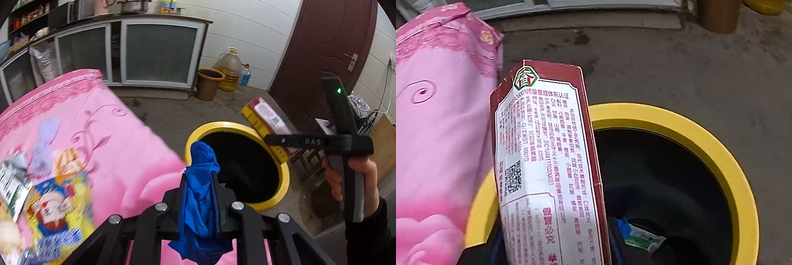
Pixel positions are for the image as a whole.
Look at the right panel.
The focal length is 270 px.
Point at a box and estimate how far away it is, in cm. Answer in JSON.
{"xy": [552, 204], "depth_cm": 9.2}
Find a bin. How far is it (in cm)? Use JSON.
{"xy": [742, 186], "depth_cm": 19.8}
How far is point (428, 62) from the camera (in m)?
0.414
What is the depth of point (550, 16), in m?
1.228
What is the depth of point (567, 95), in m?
0.116
